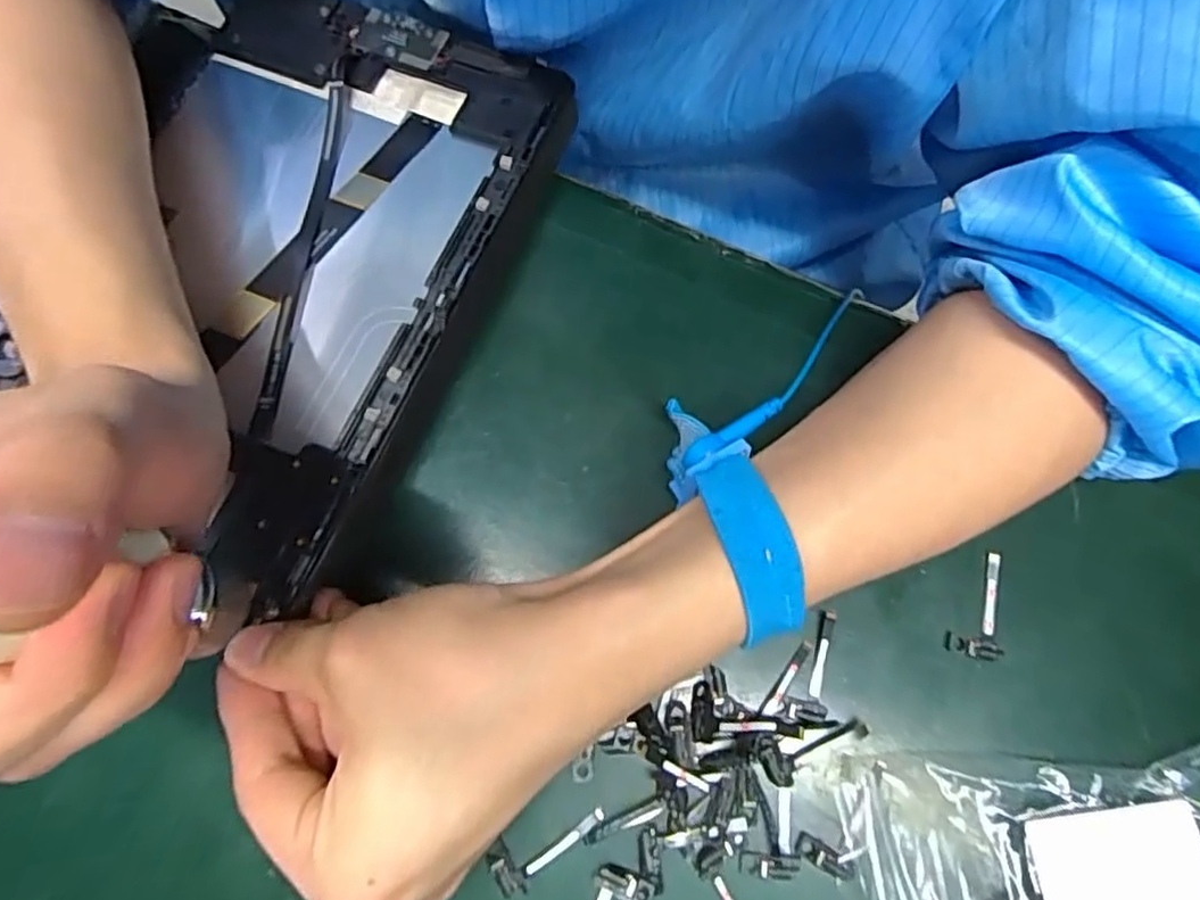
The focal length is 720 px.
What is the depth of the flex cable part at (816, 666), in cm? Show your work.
Edges: (826, 609), (812, 717)
Real span ≈ 3.7 cm
Span in pixels = √((826 - 812)² + (717 - 609)²) = 109 px
Distance = focal length · real span / span in pixels = 720 · 3.7 / 109 = 24.4 cm
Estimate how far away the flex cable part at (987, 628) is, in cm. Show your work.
Edges: (988, 551), (990, 661)
Real span ≈ 3.9 cm
Span in pixels = √((990 - 988)² + (661 - 551)²) = 110 px
Distance = focal length · real span / span in pixels = 720 · 3.9 / 110 = 25.5 cm
